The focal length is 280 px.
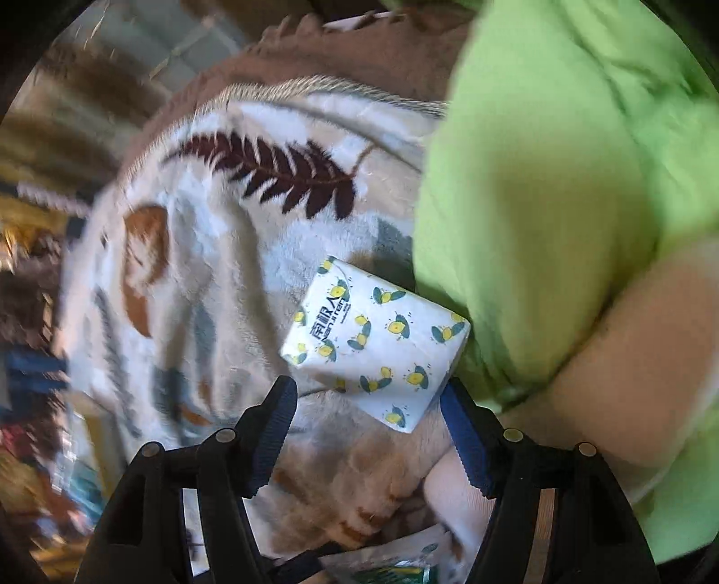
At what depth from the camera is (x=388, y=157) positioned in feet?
0.409

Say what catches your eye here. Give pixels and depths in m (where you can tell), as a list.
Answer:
- blanket [202, 279]: 0.158 m
- lime green cloth [561, 189]

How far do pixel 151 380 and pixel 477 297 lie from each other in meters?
0.217

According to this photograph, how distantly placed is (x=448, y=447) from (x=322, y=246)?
0.118 m

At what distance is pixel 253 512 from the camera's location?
0.476ft

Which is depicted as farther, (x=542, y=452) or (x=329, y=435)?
(x=329, y=435)

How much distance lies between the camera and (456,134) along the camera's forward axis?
3.43 inches

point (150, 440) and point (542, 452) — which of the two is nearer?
point (542, 452)

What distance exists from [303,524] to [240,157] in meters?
0.255

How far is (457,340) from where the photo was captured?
9.7cm

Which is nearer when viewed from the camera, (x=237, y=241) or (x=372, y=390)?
(x=372, y=390)

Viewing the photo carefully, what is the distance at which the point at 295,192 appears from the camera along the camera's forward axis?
0.481 ft

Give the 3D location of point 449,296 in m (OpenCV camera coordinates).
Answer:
(0.034, -0.005, 0.109)

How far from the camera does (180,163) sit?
0.608 ft

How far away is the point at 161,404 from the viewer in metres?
0.150

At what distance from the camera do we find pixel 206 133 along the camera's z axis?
178 mm

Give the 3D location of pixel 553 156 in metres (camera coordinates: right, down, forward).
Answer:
(0.060, -0.049, 0.064)

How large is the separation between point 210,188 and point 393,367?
0.587ft
